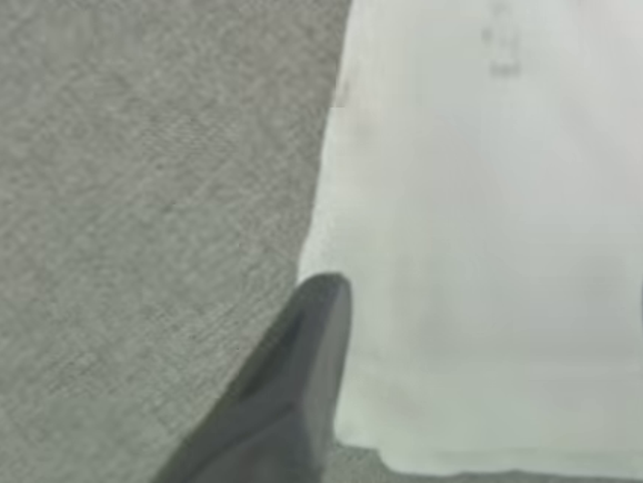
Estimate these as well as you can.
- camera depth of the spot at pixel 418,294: 14.5 centimetres
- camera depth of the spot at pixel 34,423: 16.5 centimetres
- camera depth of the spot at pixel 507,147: 13.9 centimetres
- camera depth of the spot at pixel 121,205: 16.0 centimetres
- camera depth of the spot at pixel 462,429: 14.4 centimetres
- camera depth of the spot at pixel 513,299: 14.1 centimetres
